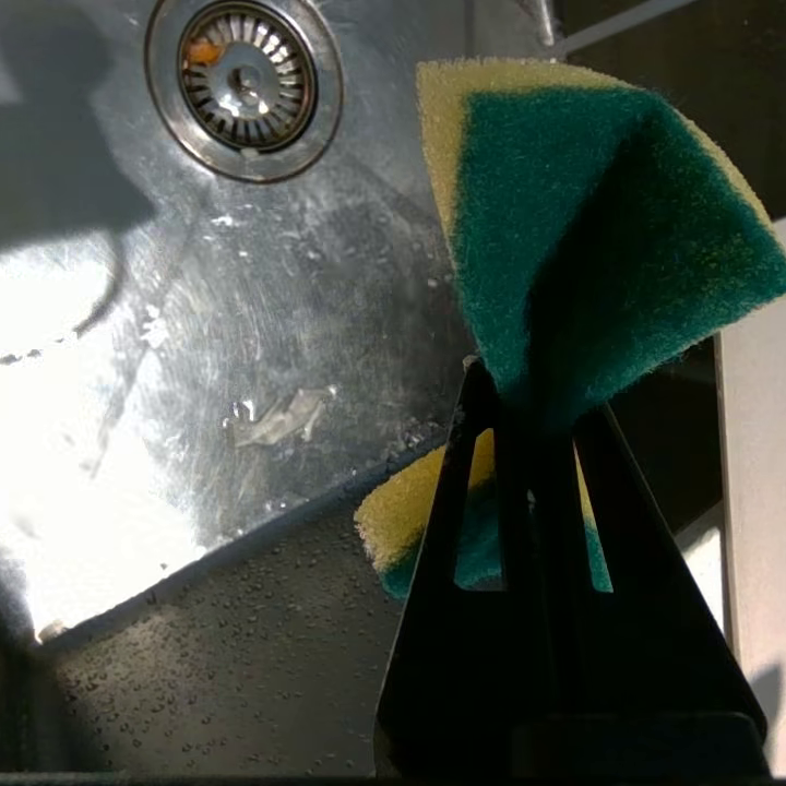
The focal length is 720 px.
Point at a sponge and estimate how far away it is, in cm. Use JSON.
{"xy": [616, 247], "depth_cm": 9.4}
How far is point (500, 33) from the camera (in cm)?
50.2
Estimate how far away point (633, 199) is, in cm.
9.2
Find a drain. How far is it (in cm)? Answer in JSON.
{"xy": [241, 56], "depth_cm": 41.2}
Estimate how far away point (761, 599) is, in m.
0.41
